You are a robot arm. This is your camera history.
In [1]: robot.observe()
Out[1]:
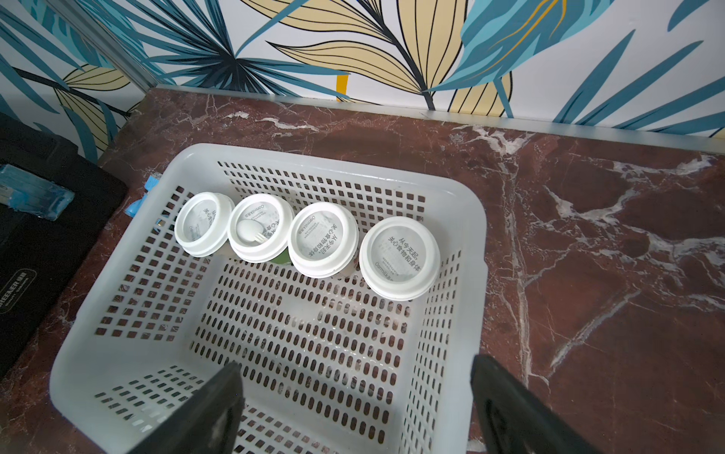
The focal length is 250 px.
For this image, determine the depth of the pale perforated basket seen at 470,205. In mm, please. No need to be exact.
205mm or so.
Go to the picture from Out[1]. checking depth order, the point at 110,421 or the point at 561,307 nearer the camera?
I'd say the point at 110,421.
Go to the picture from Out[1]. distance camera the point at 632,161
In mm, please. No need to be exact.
292mm or so.
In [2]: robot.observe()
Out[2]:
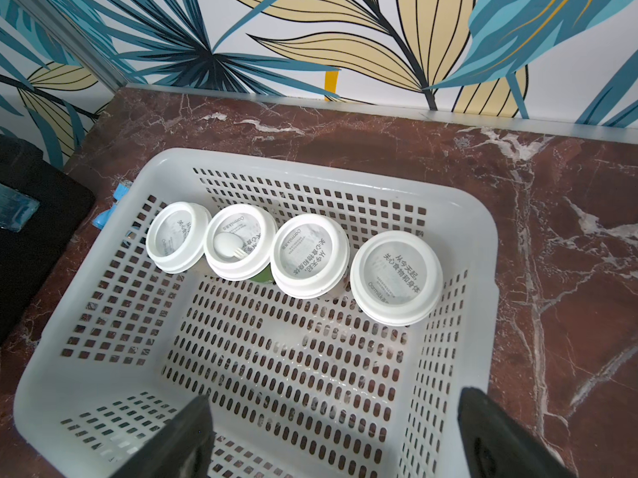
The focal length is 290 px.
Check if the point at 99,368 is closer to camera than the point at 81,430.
no
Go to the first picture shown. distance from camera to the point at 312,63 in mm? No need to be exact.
The point at 312,63 sits about 407mm away.
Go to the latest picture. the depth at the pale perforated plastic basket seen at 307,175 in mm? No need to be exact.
251mm or so.
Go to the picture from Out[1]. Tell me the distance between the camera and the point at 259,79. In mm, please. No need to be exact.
Estimated at 480mm.
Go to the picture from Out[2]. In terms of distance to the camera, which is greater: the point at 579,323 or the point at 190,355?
The point at 190,355 is more distant.
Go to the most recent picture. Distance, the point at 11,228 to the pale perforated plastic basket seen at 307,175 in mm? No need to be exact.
It's about 422mm.
